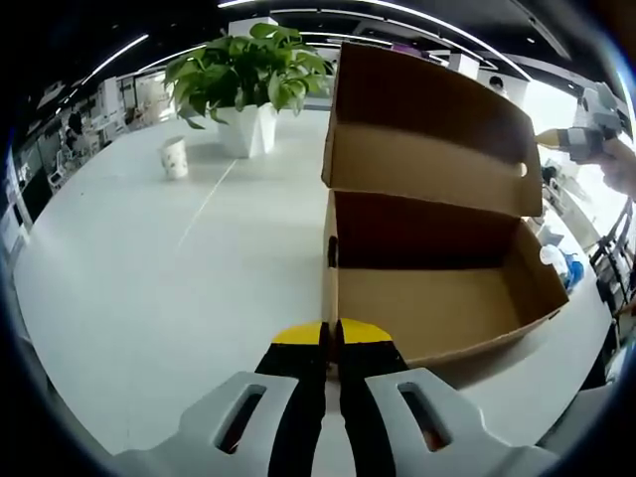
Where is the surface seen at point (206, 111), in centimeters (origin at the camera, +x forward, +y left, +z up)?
(33.7, 25.2, 24.8)

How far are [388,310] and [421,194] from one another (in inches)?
5.11

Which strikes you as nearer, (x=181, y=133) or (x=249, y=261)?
(x=249, y=261)

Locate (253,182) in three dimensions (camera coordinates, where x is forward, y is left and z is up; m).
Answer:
(0.370, 0.135, 0.089)

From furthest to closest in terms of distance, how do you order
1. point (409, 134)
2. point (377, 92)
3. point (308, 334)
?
point (409, 134), point (377, 92), point (308, 334)

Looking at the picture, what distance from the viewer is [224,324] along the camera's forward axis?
0.590ft

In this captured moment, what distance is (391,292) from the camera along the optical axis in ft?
0.716

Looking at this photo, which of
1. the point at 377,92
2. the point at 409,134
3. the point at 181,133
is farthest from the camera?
the point at 181,133

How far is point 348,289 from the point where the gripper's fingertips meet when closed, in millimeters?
102

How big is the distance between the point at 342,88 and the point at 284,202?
0.651ft

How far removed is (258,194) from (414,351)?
0.322 meters

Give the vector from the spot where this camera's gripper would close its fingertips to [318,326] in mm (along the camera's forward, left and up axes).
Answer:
(-25, 2, 1)

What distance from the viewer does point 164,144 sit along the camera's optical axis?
0.338 m

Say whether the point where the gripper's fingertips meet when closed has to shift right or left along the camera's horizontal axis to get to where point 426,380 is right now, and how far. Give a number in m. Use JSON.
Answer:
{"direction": "right", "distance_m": 0.035}

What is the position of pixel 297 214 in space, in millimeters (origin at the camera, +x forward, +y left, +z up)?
(312, 43, 24)

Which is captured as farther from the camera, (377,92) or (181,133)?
(181,133)

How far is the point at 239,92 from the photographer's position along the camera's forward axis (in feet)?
1.009

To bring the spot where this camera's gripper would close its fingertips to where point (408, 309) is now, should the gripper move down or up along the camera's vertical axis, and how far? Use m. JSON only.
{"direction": "down", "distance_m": 0.035}

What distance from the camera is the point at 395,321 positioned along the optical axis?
0.643 feet

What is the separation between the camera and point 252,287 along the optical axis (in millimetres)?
217

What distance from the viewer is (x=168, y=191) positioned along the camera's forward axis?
0.338m

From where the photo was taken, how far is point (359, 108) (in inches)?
7.77

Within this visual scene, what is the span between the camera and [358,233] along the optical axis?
0.735 feet

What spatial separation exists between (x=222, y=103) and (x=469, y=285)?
0.514 m

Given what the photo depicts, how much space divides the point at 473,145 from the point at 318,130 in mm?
517

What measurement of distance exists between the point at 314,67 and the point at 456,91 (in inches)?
13.61

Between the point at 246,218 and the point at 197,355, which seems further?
the point at 246,218
